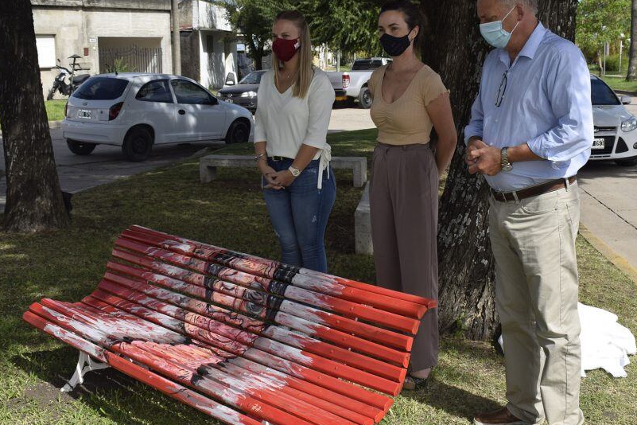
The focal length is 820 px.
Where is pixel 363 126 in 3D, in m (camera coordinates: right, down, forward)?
(1.18, -2.28, 21.45)

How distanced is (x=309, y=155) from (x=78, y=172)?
371 inches

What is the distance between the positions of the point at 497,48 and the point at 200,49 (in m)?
38.7

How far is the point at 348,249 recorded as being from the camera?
24.5 feet

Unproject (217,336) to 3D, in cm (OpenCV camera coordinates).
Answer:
(-51, 63, 417)

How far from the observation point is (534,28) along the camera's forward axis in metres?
3.47

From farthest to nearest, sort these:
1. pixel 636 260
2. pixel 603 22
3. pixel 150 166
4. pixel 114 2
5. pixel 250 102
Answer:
pixel 603 22
pixel 114 2
pixel 250 102
pixel 150 166
pixel 636 260

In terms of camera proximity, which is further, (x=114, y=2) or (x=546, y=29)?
(x=114, y=2)

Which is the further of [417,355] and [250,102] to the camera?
[250,102]

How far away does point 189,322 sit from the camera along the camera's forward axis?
14.2 ft

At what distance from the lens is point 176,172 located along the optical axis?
12294 mm

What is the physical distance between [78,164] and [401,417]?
36.8ft

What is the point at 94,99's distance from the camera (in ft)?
48.0

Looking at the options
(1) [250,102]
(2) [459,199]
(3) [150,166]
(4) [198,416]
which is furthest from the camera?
(1) [250,102]

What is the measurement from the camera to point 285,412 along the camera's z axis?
3245mm

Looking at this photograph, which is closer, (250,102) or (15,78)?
(15,78)

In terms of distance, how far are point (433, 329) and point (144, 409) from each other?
1575 mm

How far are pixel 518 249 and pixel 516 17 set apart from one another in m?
1.00

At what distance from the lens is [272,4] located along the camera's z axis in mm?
37056

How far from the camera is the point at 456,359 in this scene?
4822mm

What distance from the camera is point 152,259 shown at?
4.82 metres

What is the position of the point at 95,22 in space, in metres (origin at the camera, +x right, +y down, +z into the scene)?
(-9.36, -7.96, 34.36)

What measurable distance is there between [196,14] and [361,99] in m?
18.0
